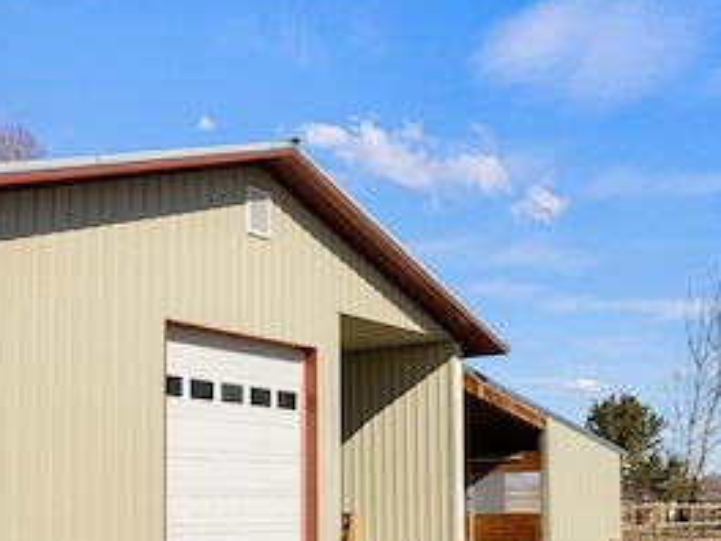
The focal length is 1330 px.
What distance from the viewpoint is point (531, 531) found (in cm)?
2533

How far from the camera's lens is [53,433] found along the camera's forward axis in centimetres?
1437

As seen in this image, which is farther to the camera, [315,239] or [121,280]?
[315,239]

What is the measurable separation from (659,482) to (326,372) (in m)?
29.3

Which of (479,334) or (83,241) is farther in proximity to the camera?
(479,334)

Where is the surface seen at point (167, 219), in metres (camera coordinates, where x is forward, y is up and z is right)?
(16.33, 0.62, -2.38)

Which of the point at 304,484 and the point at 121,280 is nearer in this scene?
the point at 121,280

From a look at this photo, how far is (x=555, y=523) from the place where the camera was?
25.4 m

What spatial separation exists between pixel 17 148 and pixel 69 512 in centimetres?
2343

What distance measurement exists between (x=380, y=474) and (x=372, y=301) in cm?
415

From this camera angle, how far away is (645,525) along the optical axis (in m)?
33.6

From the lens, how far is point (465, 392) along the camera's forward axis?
2386 cm

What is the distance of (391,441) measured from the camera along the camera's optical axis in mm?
23234

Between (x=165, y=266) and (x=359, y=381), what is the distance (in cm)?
816

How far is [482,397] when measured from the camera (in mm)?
23782

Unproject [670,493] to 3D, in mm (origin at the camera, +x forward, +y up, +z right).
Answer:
(46436, -7691, 10667)

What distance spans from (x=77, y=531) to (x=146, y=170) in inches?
168

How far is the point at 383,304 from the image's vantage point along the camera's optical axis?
20.9m

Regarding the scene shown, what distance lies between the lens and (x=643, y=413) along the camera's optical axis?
45924 mm

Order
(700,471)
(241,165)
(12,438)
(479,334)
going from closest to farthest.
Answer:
1. (12,438)
2. (241,165)
3. (479,334)
4. (700,471)

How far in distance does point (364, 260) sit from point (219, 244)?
382cm

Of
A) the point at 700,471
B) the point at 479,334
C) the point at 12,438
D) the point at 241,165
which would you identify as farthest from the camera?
the point at 700,471

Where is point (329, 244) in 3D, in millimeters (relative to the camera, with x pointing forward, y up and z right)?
(19698, 381, -472)
